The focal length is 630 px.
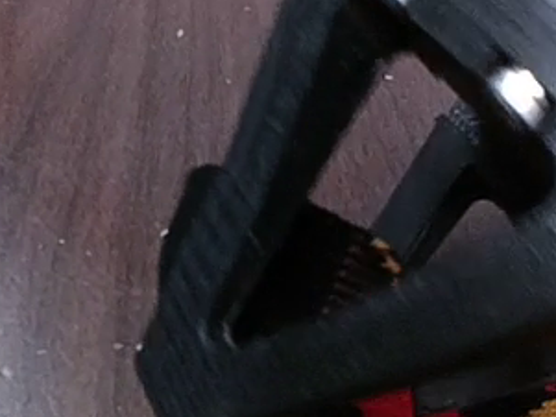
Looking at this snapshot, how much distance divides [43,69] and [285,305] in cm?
11.5

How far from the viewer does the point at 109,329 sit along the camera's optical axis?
126mm

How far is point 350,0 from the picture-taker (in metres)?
0.065

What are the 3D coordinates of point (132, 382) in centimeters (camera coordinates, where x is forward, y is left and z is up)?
(12.1, 3.0, -3.5)

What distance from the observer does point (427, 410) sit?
11.1 cm

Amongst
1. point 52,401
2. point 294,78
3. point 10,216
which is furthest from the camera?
point 10,216

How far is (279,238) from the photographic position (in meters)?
0.079

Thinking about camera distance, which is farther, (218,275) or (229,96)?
(229,96)

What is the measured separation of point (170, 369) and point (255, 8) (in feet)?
0.460

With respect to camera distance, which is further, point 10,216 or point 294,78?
point 10,216

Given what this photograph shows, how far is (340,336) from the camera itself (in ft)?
0.212

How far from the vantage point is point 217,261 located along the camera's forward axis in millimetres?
80

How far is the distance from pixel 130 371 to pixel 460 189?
7.7 centimetres

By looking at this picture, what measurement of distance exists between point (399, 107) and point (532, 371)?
0.101m

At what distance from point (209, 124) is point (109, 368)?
0.231ft

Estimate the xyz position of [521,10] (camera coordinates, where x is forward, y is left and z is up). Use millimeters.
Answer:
(50, -21, 17)

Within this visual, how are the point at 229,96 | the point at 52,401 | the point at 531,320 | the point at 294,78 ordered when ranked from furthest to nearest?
1. the point at 229,96
2. the point at 52,401
3. the point at 294,78
4. the point at 531,320

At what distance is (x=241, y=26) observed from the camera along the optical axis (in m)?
0.188

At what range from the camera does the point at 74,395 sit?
117 mm

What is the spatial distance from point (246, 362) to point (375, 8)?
0.044 metres

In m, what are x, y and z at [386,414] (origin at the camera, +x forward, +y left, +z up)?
(0.098, -0.018, -0.034)

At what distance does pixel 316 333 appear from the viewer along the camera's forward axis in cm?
6.8

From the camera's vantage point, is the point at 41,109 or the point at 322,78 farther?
the point at 41,109
